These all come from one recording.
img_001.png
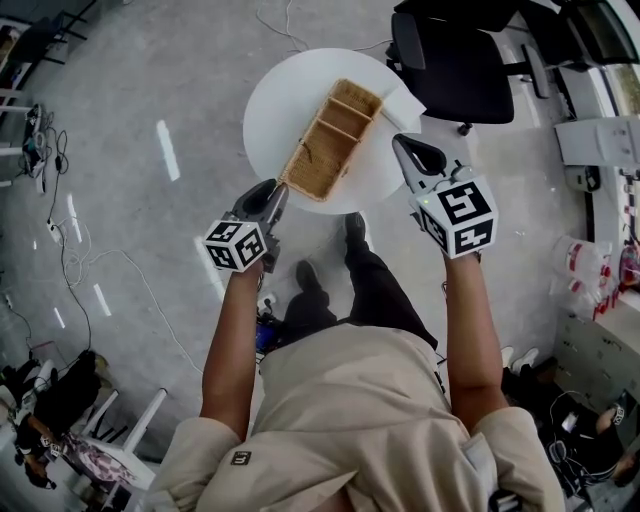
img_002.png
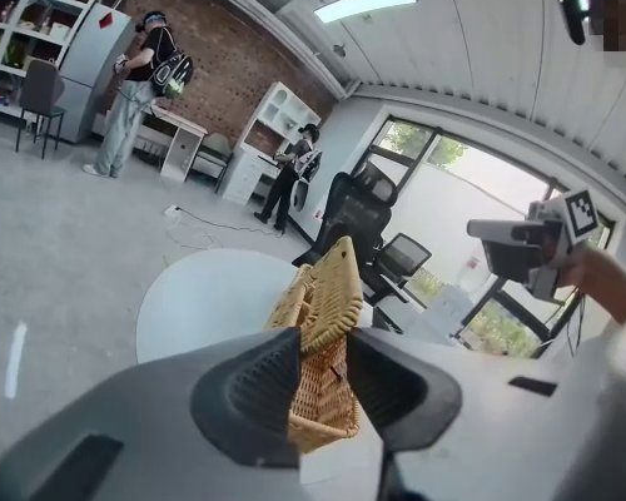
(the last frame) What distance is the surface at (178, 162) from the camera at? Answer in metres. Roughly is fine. 2.2 m.
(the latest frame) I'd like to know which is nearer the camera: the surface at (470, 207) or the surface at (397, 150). The surface at (470, 207).
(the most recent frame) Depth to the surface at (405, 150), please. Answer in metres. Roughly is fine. 2.6 m.
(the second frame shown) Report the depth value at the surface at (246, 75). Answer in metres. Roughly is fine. 2.1 m.
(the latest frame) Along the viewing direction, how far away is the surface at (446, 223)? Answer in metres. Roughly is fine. 2.1 m.
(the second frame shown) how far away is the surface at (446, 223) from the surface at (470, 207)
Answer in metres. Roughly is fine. 0.4 m.
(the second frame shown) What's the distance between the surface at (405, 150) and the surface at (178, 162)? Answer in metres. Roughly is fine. 3.4 m.
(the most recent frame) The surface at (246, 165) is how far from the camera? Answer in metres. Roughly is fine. 2.5 m.
